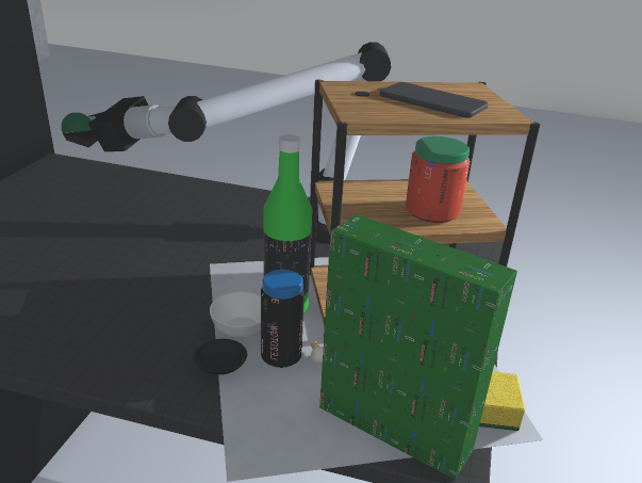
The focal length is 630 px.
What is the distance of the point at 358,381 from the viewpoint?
798 millimetres

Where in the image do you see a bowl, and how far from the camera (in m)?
[237,314], 1.033 m

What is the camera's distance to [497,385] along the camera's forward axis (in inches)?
33.90

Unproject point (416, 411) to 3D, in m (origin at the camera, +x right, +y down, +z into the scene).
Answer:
(0.117, 0.207, 0.758)

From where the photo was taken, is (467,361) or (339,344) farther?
(339,344)

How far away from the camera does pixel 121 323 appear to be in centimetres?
101.0

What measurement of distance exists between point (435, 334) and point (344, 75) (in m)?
0.563

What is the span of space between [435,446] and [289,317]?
266mm

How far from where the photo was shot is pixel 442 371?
0.711 meters

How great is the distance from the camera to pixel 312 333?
3.314ft

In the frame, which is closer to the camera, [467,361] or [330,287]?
[467,361]

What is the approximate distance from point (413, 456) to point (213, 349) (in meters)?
0.342

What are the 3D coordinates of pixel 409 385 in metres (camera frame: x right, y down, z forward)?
(0.107, 0.173, 0.749)

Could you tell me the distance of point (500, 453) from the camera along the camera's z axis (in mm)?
1906

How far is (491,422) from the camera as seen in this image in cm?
83.9

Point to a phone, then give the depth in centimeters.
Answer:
[434, 99], 90.8 centimeters

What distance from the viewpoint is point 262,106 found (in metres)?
1.059

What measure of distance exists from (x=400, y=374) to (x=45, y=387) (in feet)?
1.642

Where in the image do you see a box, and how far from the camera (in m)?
[411,339], 0.719 m
